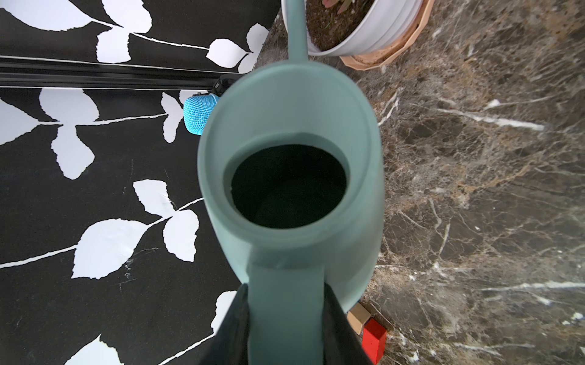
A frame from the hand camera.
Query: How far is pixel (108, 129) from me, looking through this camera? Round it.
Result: Close to 39 centimetres.
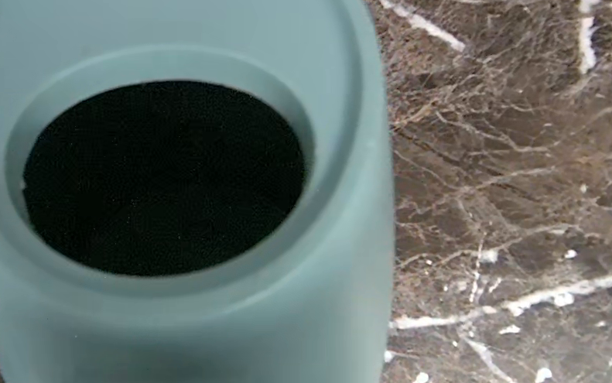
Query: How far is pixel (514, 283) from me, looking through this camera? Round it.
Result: Close to 30 centimetres.
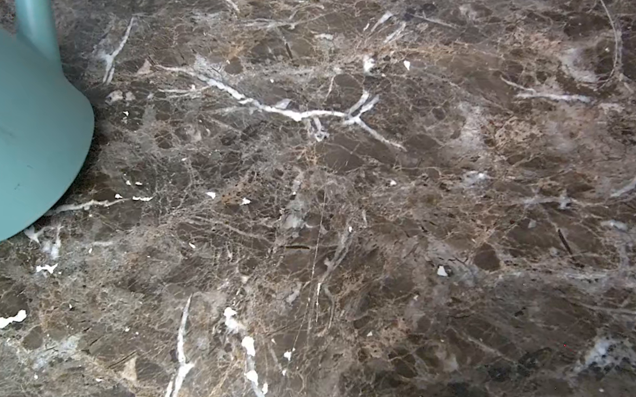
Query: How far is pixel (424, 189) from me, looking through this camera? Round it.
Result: Close to 27 centimetres.
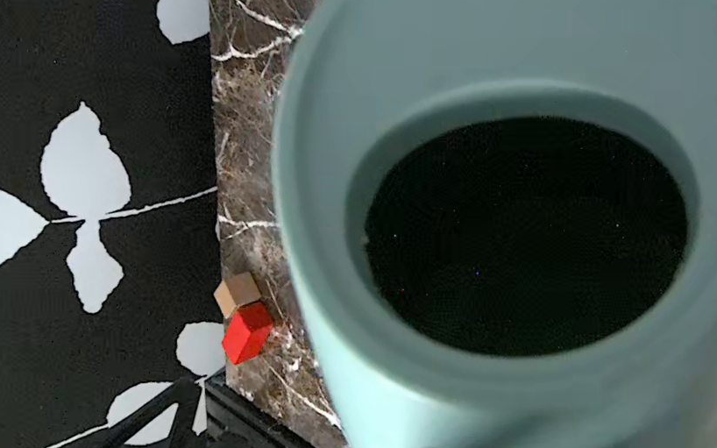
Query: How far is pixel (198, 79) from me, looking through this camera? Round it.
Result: Close to 70 centimetres.
